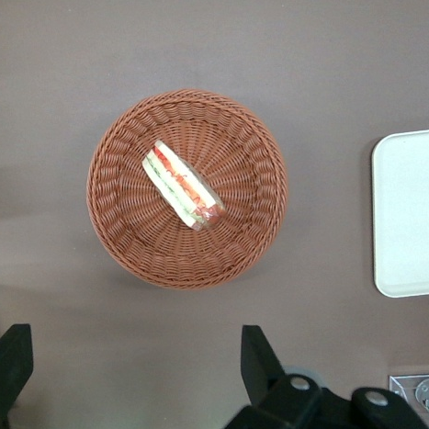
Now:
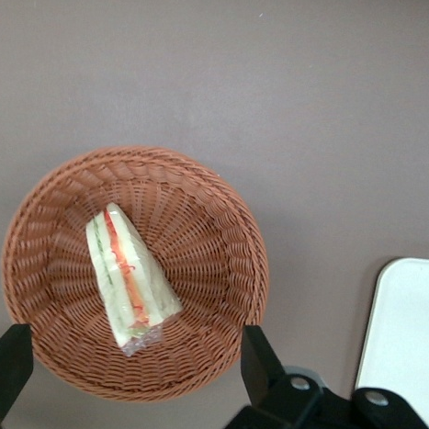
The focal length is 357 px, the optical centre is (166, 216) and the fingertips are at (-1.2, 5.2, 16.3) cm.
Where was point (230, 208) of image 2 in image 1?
[245, 121]
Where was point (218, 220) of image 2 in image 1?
[238, 136]
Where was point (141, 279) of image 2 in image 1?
[193, 181]
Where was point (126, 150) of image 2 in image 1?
[160, 96]
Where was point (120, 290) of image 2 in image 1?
[180, 192]
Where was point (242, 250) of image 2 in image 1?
[262, 153]
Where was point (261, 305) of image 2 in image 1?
[284, 190]
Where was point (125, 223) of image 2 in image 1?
[171, 151]
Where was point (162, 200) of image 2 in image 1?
[193, 132]
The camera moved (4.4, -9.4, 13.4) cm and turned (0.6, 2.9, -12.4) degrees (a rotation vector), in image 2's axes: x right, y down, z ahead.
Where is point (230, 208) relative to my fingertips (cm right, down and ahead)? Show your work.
Match in image 1: (245, 121)
Lens distortion: small
Corrected for the turn = (245, 121) rotated by (-0.6, -2.9, 12.4) degrees = (244, 143)
Disparity in y = 143 − 208 = -65 px
Pixels from centre = 143 − 216 = -73 px
Depth = (focal length × move down − pixels from centre × move ahead) ÷ disparity = (357 × (-9.4) − (-73) × 13.4) ÷ (-65) = (-3355.8 − (-978.2)) ÷ (-65) = -2377.6 ÷ (-65) = 36.6 cm
Right of the camera = (x − centre x) × depth ÷ focal length = (230 − 166) × 36.6 ÷ 357 = 6.6 cm
Down from the camera = (y − centre y) × depth ÷ focal length = (208 − 216) × 36.6 ÷ 357 = -0.8 cm
From the fingertips = (right, down, depth) − fingertips = (6.6, -0.8, 36.6) − (-1.2, 5.2, 16.3) = (7.8, -6.0, 20.3) cm
Would closing now pinch that exact spot? no
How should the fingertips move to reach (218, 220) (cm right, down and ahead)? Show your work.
Match in image 1: (238, 136)
Lens distortion: small
Corrected for the turn = (238, 136) rotated by (-0.6, -2.9, 12.4) degrees = (234, 156)
Disparity in y = 156 − 220 = -64 px
Pixels from centre = 156 − 216 = -60 px
Depth = (focal length × move down − pixels from centre × move ahead) ÷ disparity = (357 × (-9.4) − (-60) × 13.4) ÷ (-64) = (-3355.8 − (-804)) ÷ (-64) = -2551.8 ÷ (-64) = 39.9 cm
Right of the camera = (x − centre x) × depth ÷ focal length = (218 − 166) × 39.9 ÷ 357 = 5.8 cm
Down from the camera = (y − centre y) × depth ÷ focal length = (220 − 216) × 39.9 ÷ 357 = 0.4 cm
From the fingertips = (right, down, depth) − fingertips = (5.8, 0.4, 39.9) − (-1.2, 5.2, 16.3) = (7.0, -4.8, 23.6) cm
Would closing now pinch that exact spot? no
